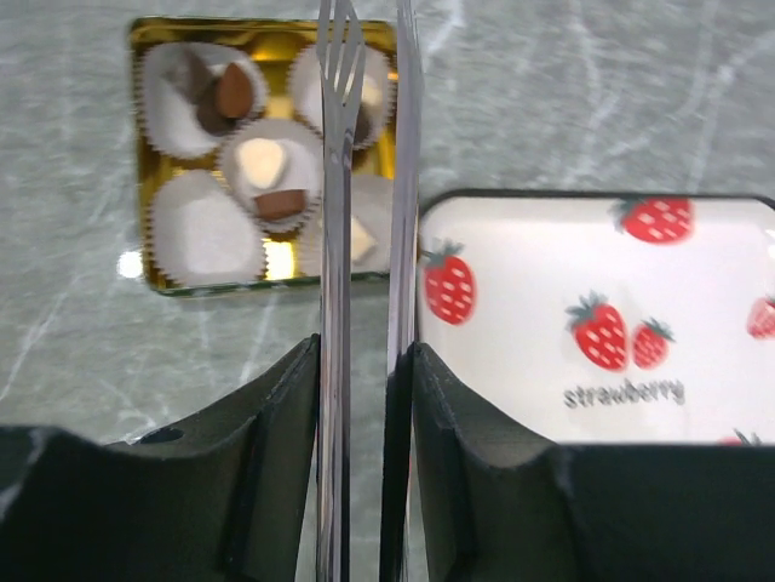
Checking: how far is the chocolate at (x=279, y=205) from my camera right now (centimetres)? around 31.4 centimetres
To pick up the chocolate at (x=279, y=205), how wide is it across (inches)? around 0.7 inches
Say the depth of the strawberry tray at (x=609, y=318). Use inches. around 15.1 inches
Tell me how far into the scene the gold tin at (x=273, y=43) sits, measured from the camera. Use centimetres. around 32.6 centimetres
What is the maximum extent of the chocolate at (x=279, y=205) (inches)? around 1.3 inches
